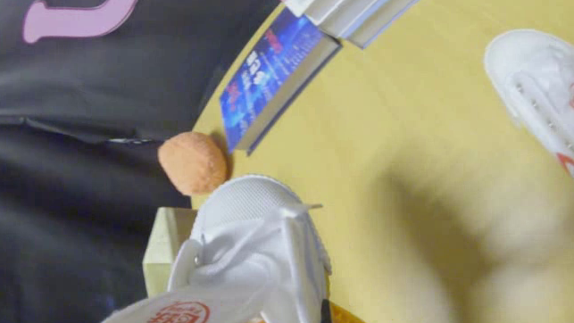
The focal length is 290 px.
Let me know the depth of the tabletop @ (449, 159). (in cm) I'd say 23.9 centimetres.
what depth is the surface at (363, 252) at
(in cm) Maybe 29.0 centimetres.
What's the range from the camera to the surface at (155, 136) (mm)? Around 890 millimetres.
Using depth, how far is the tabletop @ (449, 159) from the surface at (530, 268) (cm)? Straight line: 13.5 centimetres.
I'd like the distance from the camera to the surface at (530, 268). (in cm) Estimated at 15.7 centimetres.
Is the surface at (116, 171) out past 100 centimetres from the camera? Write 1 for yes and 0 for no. 0
